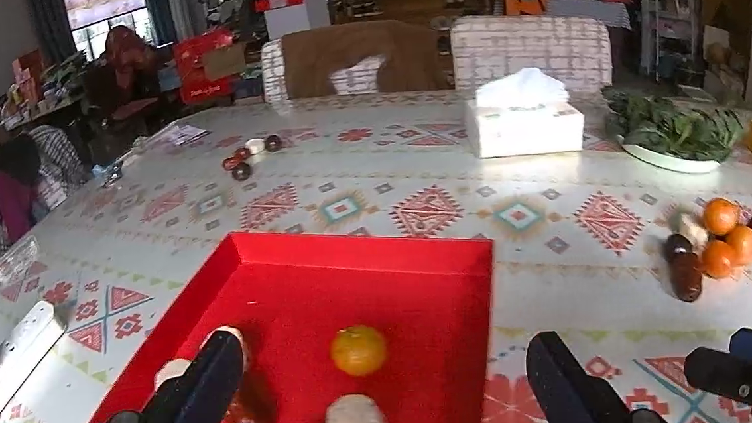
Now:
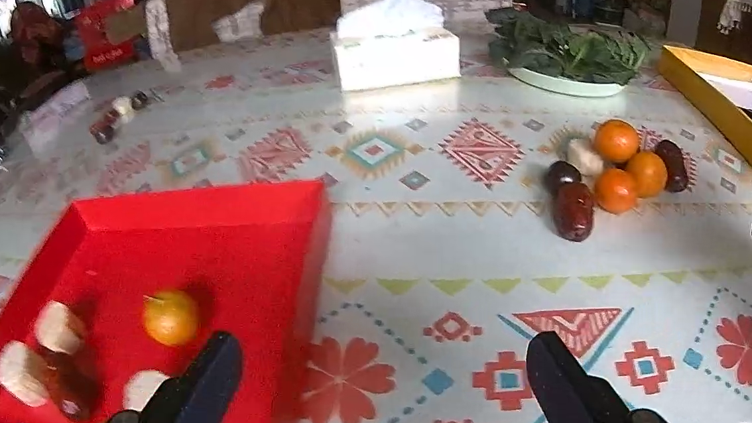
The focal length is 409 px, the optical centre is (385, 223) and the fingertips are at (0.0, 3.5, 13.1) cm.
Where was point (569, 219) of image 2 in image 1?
[685, 283]
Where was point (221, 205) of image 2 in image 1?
[394, 255]
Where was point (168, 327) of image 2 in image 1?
[358, 359]
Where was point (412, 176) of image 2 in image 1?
[555, 241]
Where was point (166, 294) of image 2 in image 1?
[357, 329]
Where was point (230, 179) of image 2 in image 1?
[390, 231]
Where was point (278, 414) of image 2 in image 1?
out of view
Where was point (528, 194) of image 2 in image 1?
[649, 261]
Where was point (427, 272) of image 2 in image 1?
[576, 323]
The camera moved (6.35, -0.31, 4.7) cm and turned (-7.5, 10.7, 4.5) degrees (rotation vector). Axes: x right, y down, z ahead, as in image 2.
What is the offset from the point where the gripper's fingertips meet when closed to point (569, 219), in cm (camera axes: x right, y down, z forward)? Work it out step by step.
Same point in image 1: (685, 283)
Lens distortion: too large to triangulate
Depth ≈ 24.3 cm
Right of the camera ≈ 11.8 cm
Down from the camera ≈ -0.3 cm
From the fingertips = (right, down, depth) - fingertips = (11.8, -0.3, 24.3) - (0.0, 3.5, 13.1) = (11.8, -3.8, 11.2) cm
If I closed now, would that point be between the fingertips? no
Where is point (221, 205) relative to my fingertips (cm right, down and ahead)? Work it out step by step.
Same point in image 1: (394, 255)
Lens distortion: too large to triangulate
Depth ≈ 27.5 cm
Right of the camera ≈ -11.7 cm
Down from the camera ≈ -1.3 cm
From the fingertips = (right, down, depth) - fingertips = (-11.7, -1.3, 27.5) - (0.0, 3.5, 13.1) = (-11.7, -4.8, 14.4) cm
If I closed now, would that point be between the fingertips? no
